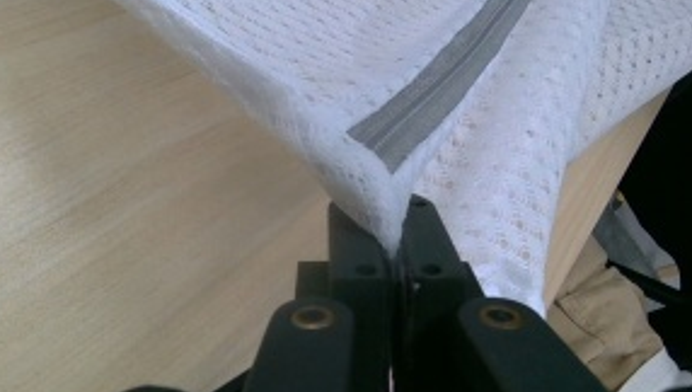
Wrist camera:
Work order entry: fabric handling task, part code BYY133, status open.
- Please identify which of point <586, 3> and the flat grey woven zipper tape at pixel <468, 81> is nearest the camera. Answer in JSON.
- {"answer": "flat grey woven zipper tape at pixel <468, 81>"}
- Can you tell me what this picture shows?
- A black gripper is pinching a white, hole-patterned cloth with a grey strip on it, over a light tabletop.
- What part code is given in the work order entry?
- The part code is BYY133.
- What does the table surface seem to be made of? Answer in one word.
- Wood
